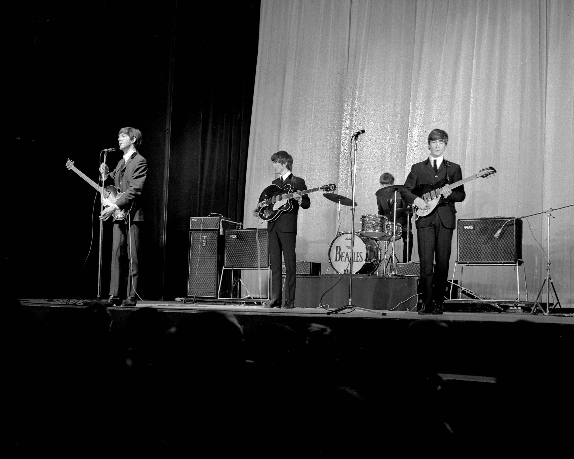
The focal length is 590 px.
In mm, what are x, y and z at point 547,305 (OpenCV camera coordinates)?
(2378, 695, 5359)

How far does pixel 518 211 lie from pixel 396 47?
2.72 metres

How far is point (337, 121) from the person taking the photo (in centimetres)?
815

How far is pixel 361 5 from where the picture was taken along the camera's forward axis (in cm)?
816

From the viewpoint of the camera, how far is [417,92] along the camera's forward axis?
762 cm

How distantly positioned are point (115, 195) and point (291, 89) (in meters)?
3.91

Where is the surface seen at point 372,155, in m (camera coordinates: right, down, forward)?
(1.15, -1.00, 7.89)

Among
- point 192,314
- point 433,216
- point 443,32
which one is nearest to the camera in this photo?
point 192,314

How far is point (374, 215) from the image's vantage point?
21.3 ft

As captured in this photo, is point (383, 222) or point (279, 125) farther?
point (279, 125)

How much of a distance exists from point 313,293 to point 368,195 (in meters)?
2.01

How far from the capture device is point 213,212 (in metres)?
8.30

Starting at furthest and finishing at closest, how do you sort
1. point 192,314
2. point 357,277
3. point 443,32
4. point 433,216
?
point 443,32
point 357,277
point 433,216
point 192,314

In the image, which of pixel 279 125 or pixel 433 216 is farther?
pixel 279 125

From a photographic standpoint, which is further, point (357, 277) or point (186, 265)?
point (186, 265)

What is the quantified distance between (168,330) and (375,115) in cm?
539

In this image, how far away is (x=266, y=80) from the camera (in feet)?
28.5

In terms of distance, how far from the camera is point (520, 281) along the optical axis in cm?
675

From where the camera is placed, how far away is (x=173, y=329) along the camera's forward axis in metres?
3.11

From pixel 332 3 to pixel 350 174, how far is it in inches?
96.5

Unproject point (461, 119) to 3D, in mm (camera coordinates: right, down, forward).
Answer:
(2190, -1381, 7375)

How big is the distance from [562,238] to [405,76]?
2.89 metres

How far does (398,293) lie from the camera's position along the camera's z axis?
5801mm
